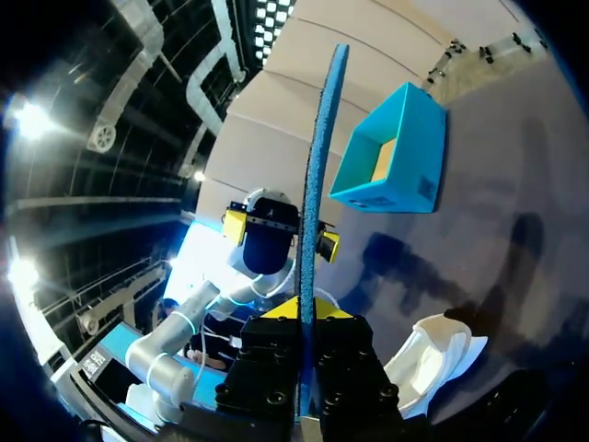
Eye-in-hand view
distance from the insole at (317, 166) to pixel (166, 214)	6.38 metres
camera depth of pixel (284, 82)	1.71 metres
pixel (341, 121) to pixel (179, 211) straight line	5.62 metres
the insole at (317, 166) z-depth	0.08 metres
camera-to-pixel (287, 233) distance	0.27 metres
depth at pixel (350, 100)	1.85 metres
